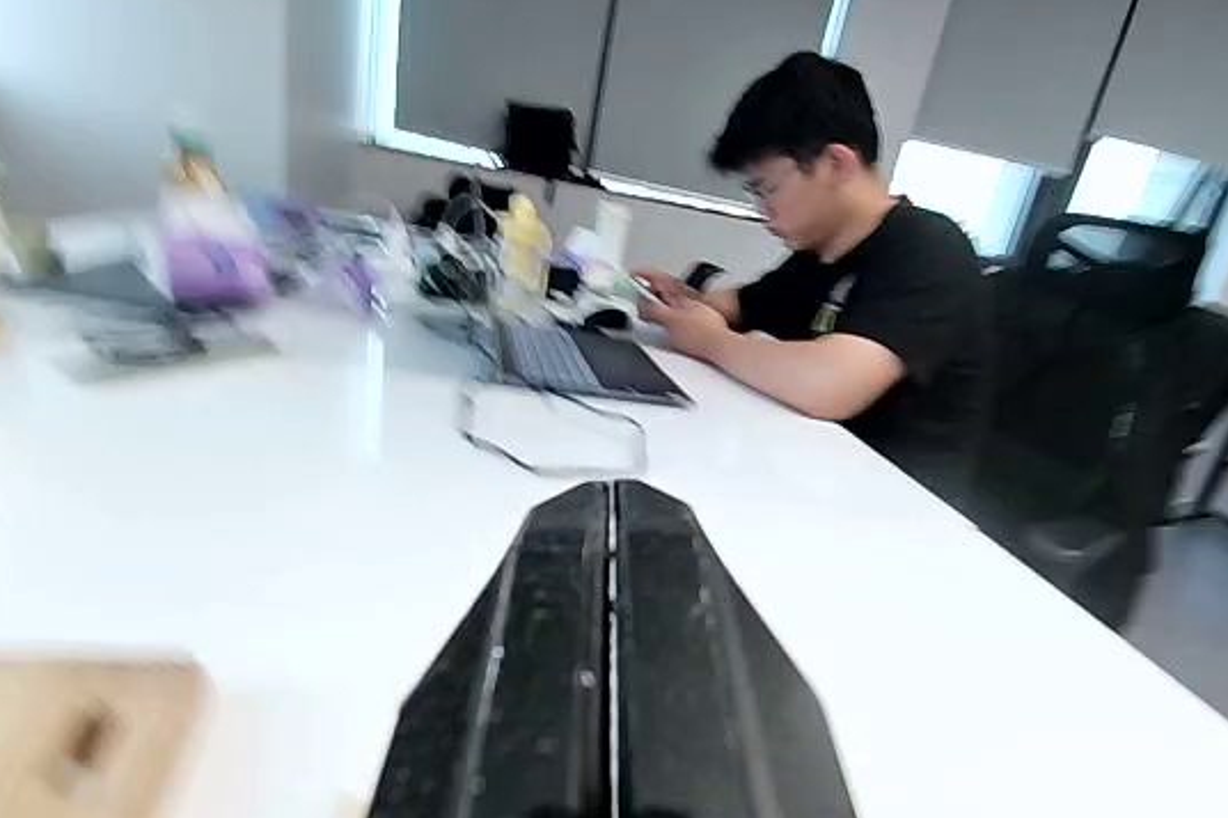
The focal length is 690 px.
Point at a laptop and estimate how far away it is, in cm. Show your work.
Location: (541, 356)
Edge pixels: (492, 348), (664, 374)
Size in pixels = √((664 − 492)² + (374 − 348)²) = 174 px
Actual size ≈ 23.0 cm
Distance = focal length × actual size / size in pixels = 690 × 23.0 / 174 = 91.2 cm
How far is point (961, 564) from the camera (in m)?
0.578
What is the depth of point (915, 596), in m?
0.512
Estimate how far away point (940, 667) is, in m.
0.435
